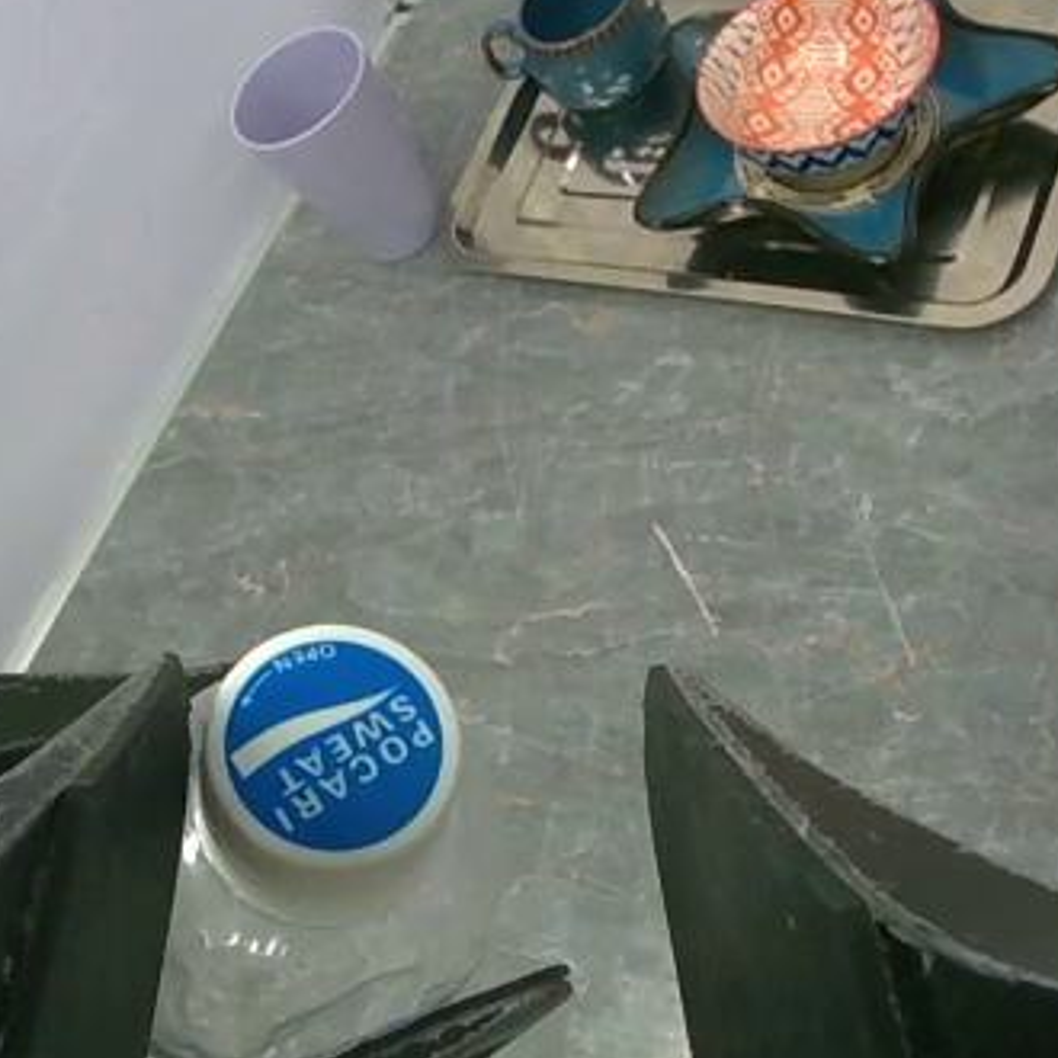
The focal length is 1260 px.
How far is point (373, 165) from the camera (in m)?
0.717
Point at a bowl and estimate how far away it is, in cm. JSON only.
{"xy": [812, 78], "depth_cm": 66.1}
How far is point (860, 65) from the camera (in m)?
0.649
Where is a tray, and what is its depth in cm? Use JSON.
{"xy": [543, 213], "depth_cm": 74.6}
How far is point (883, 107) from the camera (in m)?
0.601
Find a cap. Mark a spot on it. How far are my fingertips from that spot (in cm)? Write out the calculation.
Where the fingertips would meet: at (417, 697), depth ≈ 14.9 cm
Cap: at (328, 761), depth ≈ 14.1 cm
Forward = object depth − fingertip depth = 14.1 − 14.9 = -0.8 cm
Right of the fingertips ≈ -1.0 cm
Down from the fingertips ≈ 0.6 cm
Straight-line distance = √(forward² + right² + down²) = √((-0.8)² + (-1.0)² + 0.6²) = 1.4 cm
